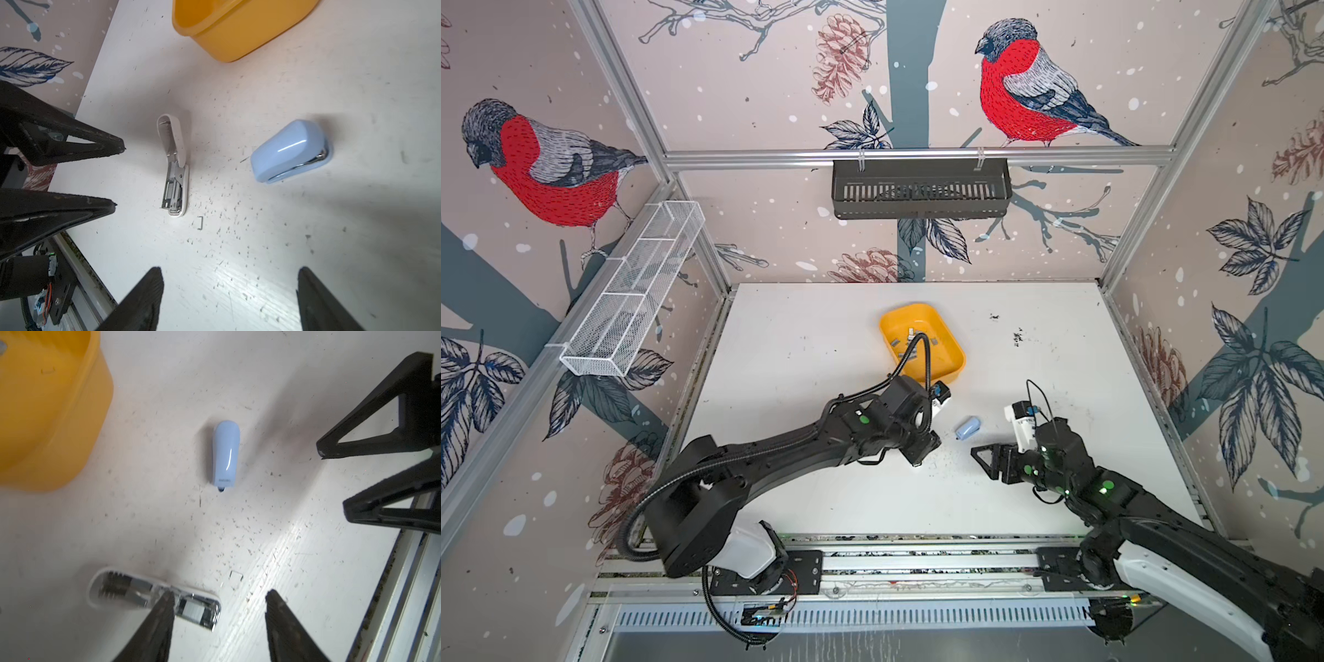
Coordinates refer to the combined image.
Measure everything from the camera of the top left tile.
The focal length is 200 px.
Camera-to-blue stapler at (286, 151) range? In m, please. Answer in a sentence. The image puts the blue stapler at (286, 151) at a depth of 0.14 meters.
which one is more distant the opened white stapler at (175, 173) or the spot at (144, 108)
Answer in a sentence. Checking the opened white stapler at (175, 173) against the spot at (144, 108), the farther from the camera turns out to be the spot at (144, 108).
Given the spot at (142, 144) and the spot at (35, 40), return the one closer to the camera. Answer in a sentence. Depth-wise, of the spot at (142, 144) and the spot at (35, 40), the nearer is the spot at (142, 144).
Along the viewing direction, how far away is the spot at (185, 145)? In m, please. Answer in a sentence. Seen from the camera, the spot at (185, 145) lies at a depth of 0.26 meters.
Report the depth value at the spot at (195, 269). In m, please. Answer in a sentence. By my estimate, the spot at (195, 269) is 0.20 meters from the camera.
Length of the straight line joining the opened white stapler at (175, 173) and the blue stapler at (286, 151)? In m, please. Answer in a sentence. The segment joining the opened white stapler at (175, 173) and the blue stapler at (286, 151) has a length of 0.14 meters.
